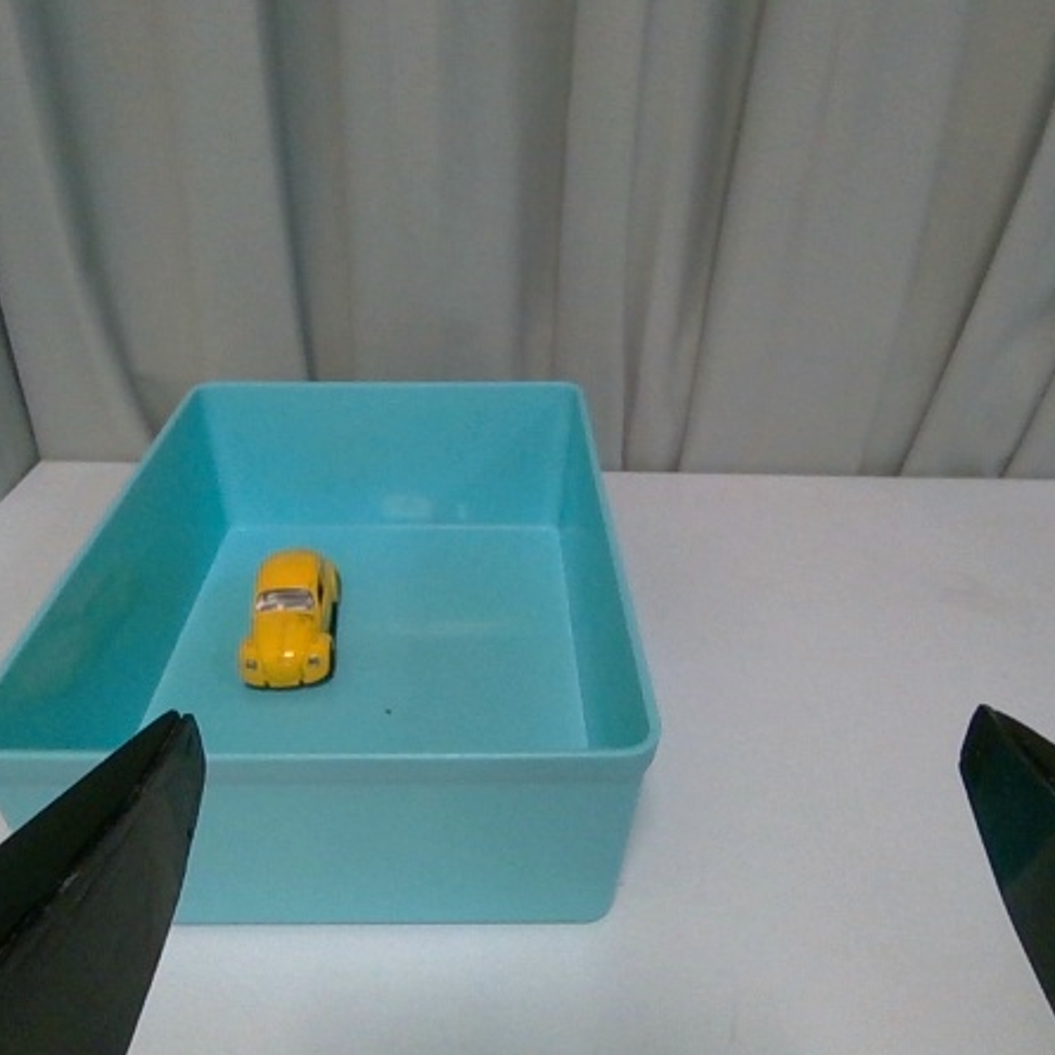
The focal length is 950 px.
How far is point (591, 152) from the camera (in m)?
0.551
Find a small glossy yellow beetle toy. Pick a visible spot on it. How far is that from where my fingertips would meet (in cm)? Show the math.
Where the fingertips would meet: at (565, 720), depth ≈ 10.2 cm
Small glossy yellow beetle toy: at (290, 617), depth ≈ 47.5 cm
Forward = object depth - fingertip depth = 47.5 - 10.2 = 37.3 cm
Right of the fingertips ≈ -10.5 cm
Down from the fingertips ≈ 2.7 cm
Distance = sqrt(forward^2 + right^2 + down^2) = sqrt(37.3^2 + (-10.5)^2 + 2.7^2) = 38.8 cm
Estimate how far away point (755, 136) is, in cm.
54.4
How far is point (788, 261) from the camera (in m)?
0.589
